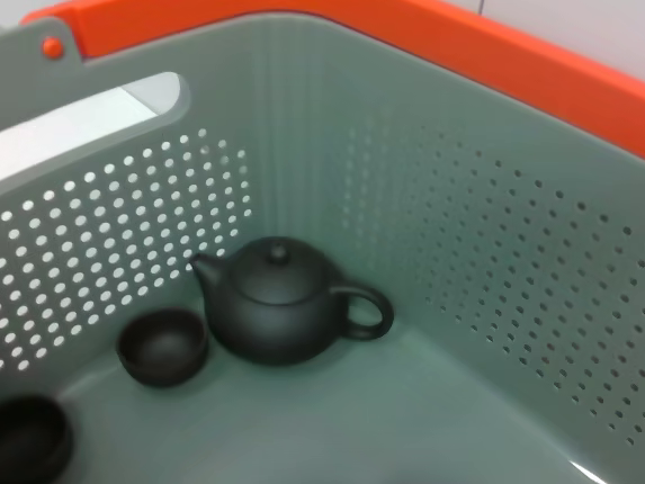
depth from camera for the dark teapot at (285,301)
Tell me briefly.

The dark teapot at (285,301) appears at a camera distance of 383 millimeters.

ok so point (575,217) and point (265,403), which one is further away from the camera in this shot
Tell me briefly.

Between point (575,217) and point (265,403), the one lying at greater depth is point (265,403).

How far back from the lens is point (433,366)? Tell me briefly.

The depth of point (433,366) is 399 millimeters.

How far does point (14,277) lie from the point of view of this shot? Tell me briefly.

Point (14,277) appears at a camera distance of 326 millimeters.

